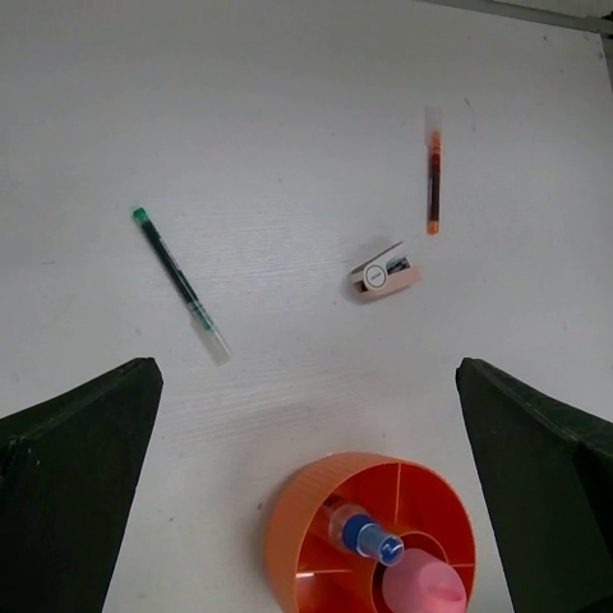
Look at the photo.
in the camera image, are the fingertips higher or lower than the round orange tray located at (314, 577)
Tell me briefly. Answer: In the camera image, the fingertips appear higher than the round orange tray located at (314, 577).
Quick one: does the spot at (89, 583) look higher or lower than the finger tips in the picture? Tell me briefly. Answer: In the picture, the spot at (89, 583) appears lower than the finger tips.
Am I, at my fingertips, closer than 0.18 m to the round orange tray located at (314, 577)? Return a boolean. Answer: false
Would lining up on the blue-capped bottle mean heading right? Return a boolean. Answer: true
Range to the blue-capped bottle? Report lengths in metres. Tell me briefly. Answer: Depth: 0.305 m.
